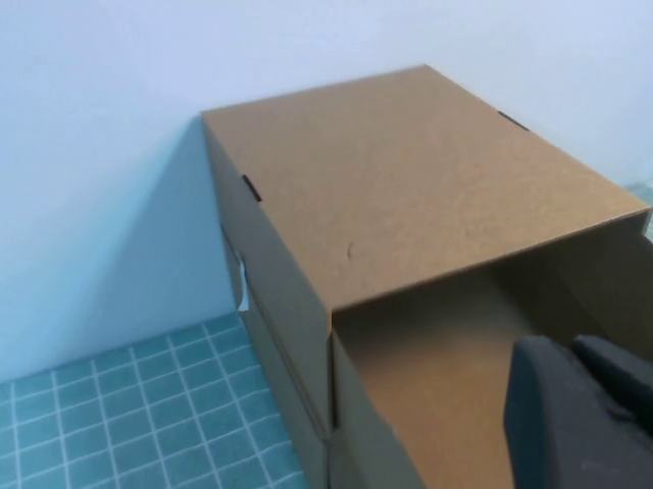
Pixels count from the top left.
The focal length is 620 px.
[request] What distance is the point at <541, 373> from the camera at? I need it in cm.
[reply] about 10.0 centimeters
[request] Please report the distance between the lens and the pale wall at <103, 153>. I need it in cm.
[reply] about 62.2 centimeters
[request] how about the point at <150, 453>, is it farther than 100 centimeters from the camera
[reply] no
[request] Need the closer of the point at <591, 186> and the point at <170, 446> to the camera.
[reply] the point at <591, 186>
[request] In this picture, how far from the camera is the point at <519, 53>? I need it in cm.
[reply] about 75.5 centimeters
